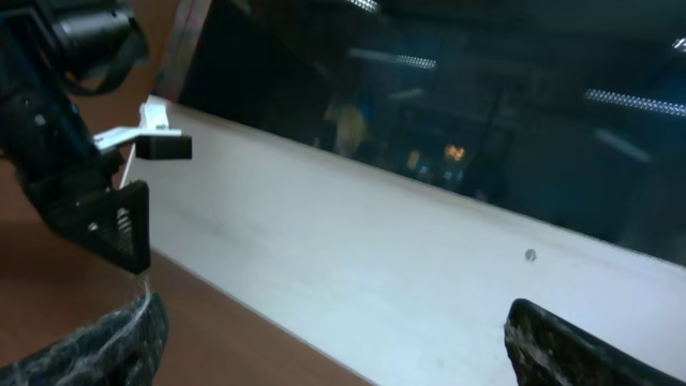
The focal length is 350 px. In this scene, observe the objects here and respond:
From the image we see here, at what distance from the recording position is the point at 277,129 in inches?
40.54

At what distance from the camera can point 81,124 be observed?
0.27m

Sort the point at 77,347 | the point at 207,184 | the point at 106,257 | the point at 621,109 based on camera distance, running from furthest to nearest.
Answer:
the point at 207,184 > the point at 621,109 > the point at 106,257 > the point at 77,347

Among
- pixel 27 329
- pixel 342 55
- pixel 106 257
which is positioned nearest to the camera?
pixel 106 257

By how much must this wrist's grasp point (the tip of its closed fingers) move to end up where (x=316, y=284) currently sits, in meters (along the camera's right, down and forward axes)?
(-0.049, 0.161, 0.637)

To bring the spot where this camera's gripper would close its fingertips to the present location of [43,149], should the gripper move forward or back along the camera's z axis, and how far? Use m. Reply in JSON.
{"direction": "forward", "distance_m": 0.156}

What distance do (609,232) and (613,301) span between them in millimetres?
139

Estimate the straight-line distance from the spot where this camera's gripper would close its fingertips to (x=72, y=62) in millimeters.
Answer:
285

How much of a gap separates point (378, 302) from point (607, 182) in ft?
1.55

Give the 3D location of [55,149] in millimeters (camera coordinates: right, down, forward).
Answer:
(-211, -31, 255)

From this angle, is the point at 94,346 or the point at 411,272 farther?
the point at 411,272

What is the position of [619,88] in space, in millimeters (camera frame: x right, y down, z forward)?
(548, -203, 678)

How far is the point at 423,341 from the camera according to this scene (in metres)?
0.63

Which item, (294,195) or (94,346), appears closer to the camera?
(94,346)

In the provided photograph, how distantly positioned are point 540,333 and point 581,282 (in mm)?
581

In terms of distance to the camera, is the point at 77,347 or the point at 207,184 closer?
the point at 77,347

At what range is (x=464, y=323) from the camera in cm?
60.7

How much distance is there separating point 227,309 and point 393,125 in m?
0.57

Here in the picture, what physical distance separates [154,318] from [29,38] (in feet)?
0.89

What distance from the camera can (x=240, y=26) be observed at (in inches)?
45.24

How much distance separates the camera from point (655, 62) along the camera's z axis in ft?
2.22

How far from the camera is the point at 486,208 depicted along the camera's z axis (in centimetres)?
61.3

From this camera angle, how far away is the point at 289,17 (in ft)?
3.55

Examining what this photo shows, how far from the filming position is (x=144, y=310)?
8.4 cm

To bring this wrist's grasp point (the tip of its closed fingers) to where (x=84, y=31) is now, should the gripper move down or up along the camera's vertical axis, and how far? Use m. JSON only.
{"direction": "up", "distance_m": 0.152}

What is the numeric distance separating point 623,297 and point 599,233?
0.13 meters

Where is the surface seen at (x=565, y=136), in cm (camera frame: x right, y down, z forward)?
(43.8, -10.7, 67.2)
